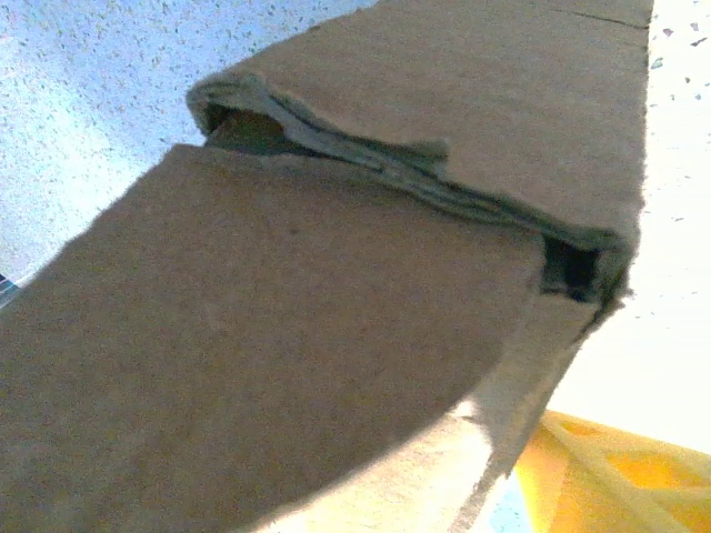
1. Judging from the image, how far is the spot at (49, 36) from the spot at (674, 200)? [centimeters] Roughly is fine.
About 37 centimeters, straight-line.
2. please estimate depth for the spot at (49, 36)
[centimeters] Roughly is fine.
I'd say 28 centimeters.
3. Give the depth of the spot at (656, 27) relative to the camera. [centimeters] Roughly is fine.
About 15 centimeters from the camera.
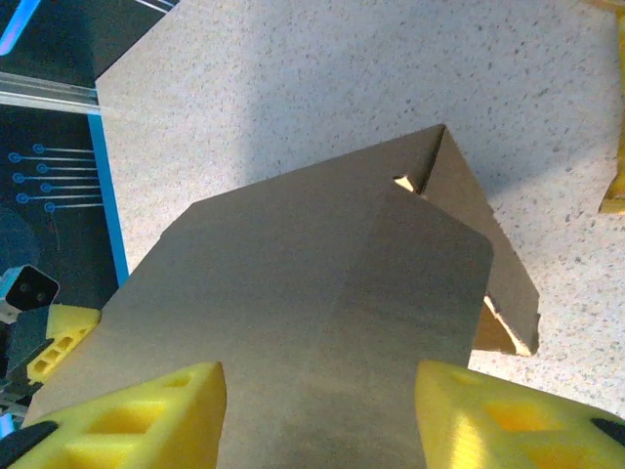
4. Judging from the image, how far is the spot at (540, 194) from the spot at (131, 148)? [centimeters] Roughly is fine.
About 63 centimeters, straight-line.
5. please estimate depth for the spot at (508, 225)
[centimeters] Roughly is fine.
I'd say 31 centimeters.
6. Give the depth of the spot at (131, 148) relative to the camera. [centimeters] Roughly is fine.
About 67 centimeters from the camera.
